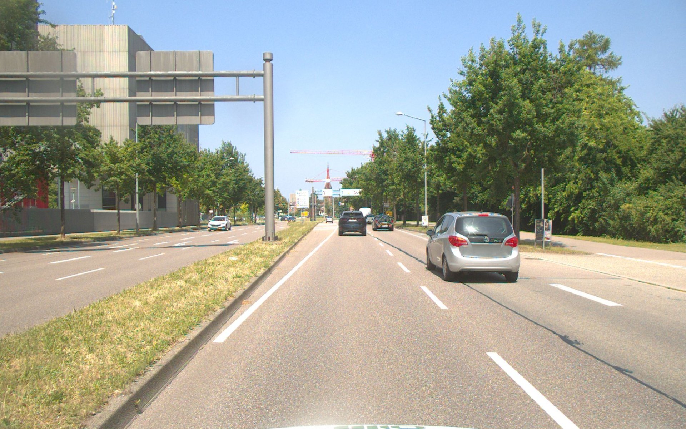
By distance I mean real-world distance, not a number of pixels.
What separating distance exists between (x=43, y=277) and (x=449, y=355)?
40.6ft

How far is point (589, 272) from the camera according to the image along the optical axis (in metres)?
15.5

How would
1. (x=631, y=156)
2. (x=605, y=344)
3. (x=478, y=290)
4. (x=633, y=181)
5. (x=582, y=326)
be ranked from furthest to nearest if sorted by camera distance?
(x=631, y=156), (x=633, y=181), (x=478, y=290), (x=582, y=326), (x=605, y=344)

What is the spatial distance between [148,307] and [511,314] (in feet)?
17.9

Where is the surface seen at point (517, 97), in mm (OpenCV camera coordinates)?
(7195, -4589, 24509)

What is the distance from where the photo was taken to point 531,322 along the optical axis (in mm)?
8395

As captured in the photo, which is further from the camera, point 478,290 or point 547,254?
point 547,254

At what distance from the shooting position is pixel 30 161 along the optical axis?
3521 centimetres

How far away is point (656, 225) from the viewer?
28838mm

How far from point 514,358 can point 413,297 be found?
4.56 meters

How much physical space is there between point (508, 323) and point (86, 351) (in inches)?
218

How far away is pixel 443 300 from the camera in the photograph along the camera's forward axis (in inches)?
413

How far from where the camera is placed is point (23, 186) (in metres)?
31.8

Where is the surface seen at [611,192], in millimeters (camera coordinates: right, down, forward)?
(15600, -1067, 34195)

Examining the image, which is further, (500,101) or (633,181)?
(633,181)

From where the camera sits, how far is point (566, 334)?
7.52 m

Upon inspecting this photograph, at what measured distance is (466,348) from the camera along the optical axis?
6.72 meters

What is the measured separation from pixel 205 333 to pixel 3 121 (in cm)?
2241

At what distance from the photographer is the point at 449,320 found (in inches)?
336

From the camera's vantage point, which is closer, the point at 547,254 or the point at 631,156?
the point at 547,254

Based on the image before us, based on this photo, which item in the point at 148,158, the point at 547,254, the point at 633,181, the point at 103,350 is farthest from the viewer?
the point at 148,158

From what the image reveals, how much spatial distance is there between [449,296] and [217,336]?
17.0ft

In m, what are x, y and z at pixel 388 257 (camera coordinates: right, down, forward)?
(1.42, 1.56, 20.46)
